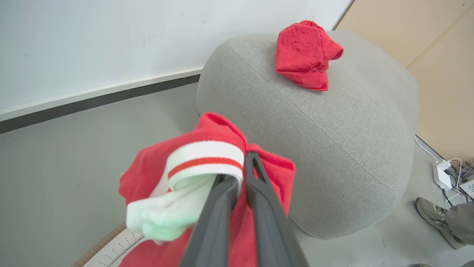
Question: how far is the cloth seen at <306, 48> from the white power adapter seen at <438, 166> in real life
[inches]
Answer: 58.3 inches

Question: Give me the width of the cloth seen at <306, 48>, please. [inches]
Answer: 4.7 inches

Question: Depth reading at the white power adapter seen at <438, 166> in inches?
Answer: 44.9 inches

